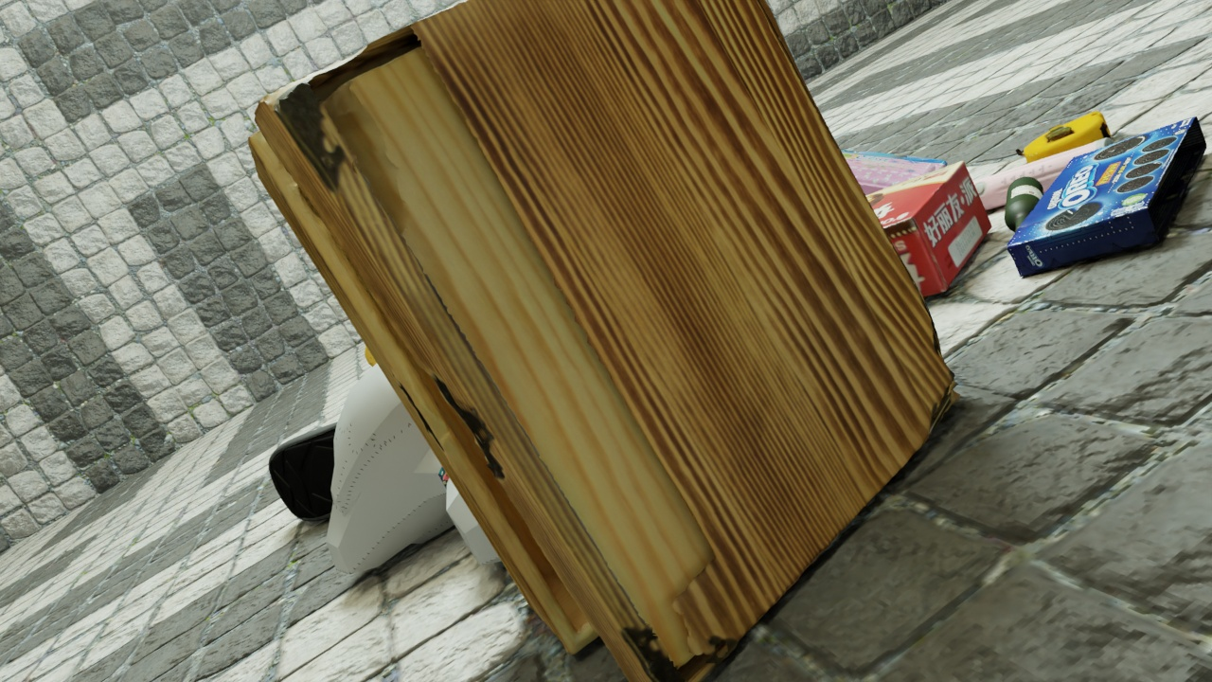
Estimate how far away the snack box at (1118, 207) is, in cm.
55.8
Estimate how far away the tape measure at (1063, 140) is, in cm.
70.3
